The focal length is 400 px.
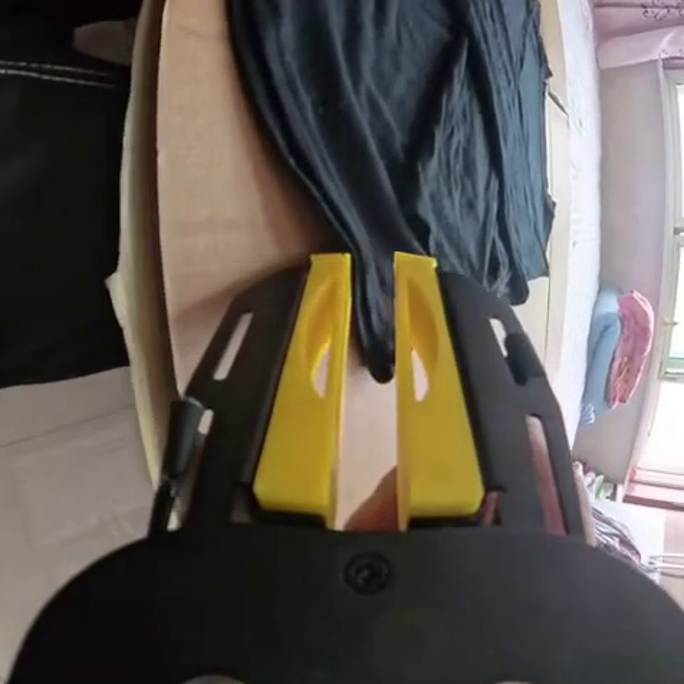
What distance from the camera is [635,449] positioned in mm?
2858

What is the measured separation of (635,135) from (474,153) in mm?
2805

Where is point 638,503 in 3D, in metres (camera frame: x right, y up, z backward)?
(2.508, -1.543, -2.849)

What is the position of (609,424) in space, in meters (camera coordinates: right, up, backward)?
(2.198, -0.784, -2.926)

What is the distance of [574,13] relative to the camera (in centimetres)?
119.7

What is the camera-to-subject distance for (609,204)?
7.684ft

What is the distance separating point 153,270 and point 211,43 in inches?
4.26

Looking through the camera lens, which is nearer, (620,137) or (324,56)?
(324,56)

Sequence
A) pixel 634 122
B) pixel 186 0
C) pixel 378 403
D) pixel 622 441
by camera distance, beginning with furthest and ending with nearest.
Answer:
pixel 622 441 → pixel 634 122 → pixel 378 403 → pixel 186 0

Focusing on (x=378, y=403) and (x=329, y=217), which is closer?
(x=329, y=217)

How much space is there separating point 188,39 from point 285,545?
0.19 meters

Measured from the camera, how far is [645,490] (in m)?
2.92

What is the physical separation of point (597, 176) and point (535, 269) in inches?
76.98

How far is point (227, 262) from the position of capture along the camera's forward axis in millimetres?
185

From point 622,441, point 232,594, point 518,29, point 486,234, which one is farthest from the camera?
point 622,441

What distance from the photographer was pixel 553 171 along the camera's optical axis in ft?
2.55

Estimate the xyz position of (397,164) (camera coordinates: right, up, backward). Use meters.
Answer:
(0.038, 0.123, -0.260)

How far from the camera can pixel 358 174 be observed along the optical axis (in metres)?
0.23

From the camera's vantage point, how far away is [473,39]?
30.1 centimetres

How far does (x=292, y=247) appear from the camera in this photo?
213 mm

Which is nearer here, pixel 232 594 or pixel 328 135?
pixel 232 594

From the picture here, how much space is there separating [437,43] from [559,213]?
747mm

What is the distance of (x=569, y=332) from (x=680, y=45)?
7.227 ft
